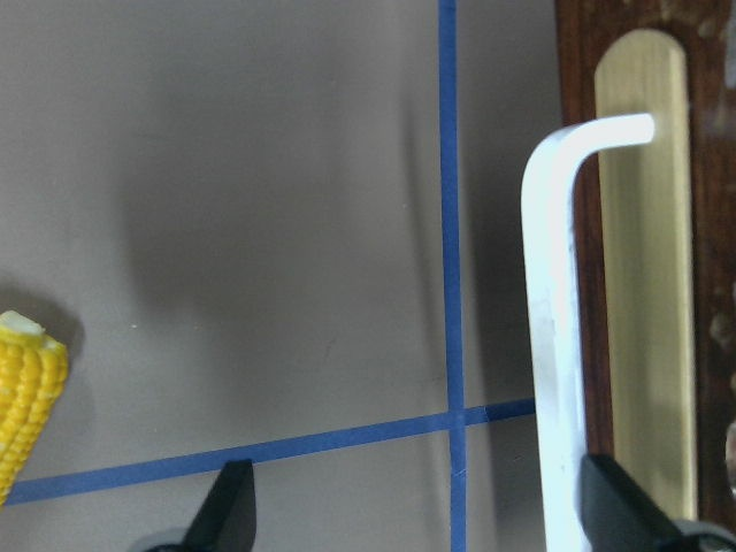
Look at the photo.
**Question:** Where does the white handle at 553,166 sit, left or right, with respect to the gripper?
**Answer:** Right, judging by the image.

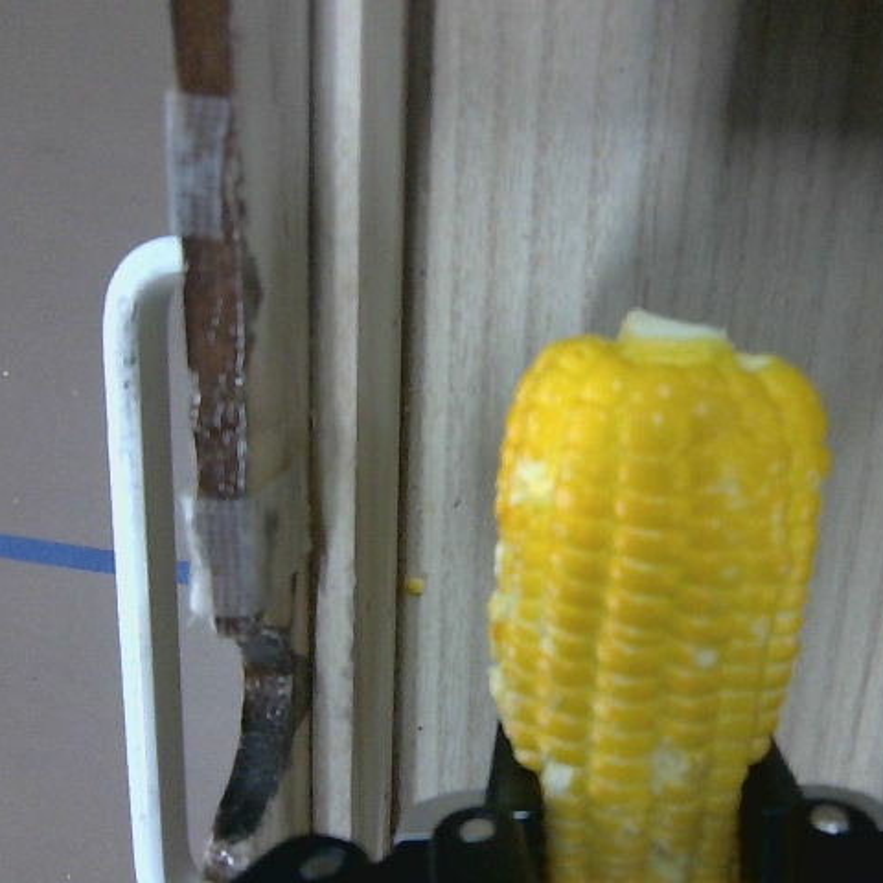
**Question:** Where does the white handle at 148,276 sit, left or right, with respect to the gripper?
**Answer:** Left, judging by the image.

